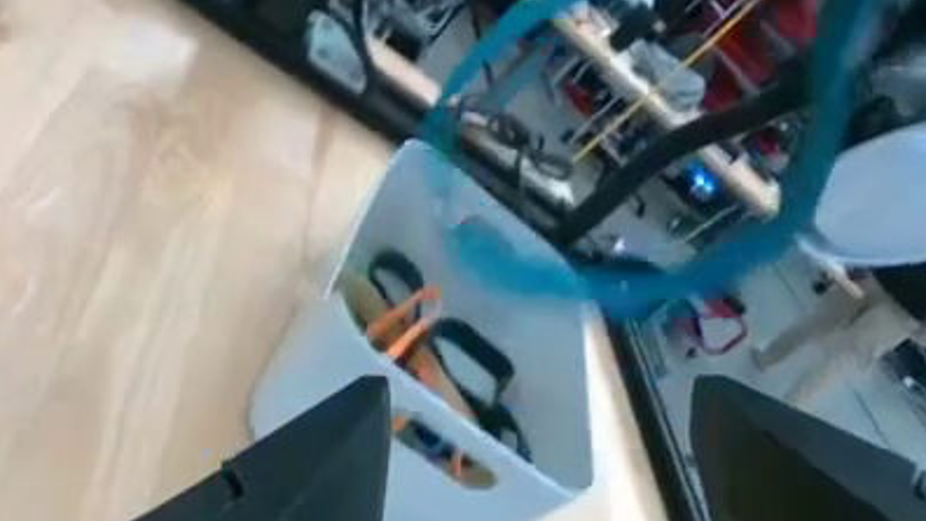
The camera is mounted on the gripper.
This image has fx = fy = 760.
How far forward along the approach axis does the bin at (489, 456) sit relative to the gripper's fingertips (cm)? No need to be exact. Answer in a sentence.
The bin at (489, 456) is 16 cm ahead.

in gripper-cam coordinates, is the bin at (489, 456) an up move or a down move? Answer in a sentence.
Go down.

